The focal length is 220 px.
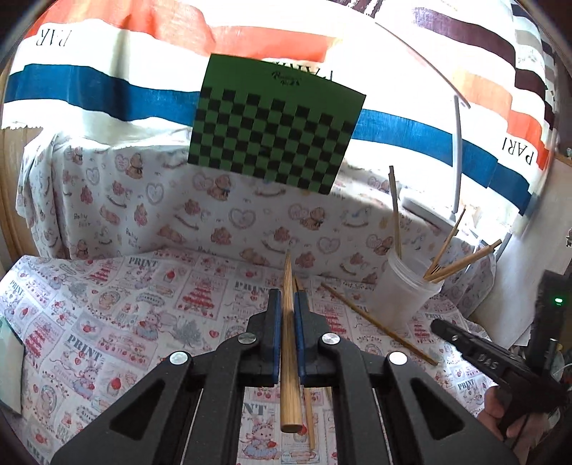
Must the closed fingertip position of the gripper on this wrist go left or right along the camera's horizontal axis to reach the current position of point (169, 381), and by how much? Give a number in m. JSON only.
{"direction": "left", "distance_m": 0.036}

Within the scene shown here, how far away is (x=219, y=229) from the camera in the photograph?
29.9 cm

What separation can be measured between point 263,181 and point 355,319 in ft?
0.768

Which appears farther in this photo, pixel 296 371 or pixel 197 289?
pixel 197 289

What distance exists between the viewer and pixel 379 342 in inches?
10.50

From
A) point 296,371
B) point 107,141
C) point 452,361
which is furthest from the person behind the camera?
point 452,361

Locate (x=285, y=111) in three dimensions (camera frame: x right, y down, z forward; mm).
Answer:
(1, -133, 202)

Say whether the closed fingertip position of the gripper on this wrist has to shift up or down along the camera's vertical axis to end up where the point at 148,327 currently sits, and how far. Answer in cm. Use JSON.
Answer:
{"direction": "down", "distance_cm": 6.1}

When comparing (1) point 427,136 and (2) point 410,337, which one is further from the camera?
(1) point 427,136

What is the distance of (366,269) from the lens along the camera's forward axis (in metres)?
0.361

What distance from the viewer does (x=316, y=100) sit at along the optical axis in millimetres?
195

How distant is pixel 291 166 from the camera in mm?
239

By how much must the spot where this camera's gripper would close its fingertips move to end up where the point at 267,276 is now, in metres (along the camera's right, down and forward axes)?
(-0.025, 0.022, 0.195)

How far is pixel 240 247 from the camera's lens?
0.320 meters

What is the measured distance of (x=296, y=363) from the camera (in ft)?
0.254

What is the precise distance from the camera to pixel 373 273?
1.203 ft

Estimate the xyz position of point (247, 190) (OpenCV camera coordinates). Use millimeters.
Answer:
(-47, -62, 272)

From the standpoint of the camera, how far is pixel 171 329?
200 millimetres

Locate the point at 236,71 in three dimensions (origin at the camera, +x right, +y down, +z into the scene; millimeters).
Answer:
(-50, -171, 173)

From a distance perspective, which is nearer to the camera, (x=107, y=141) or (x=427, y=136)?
(x=107, y=141)

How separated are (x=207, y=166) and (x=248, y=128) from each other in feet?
0.211

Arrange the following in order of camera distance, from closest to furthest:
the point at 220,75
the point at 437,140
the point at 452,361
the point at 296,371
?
the point at 296,371 → the point at 220,75 → the point at 452,361 → the point at 437,140

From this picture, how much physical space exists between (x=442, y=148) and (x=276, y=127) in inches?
13.54

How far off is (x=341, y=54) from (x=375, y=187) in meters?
0.268

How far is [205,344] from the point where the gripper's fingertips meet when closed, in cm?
13.4

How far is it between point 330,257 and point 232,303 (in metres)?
0.166

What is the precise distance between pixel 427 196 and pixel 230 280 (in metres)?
0.446
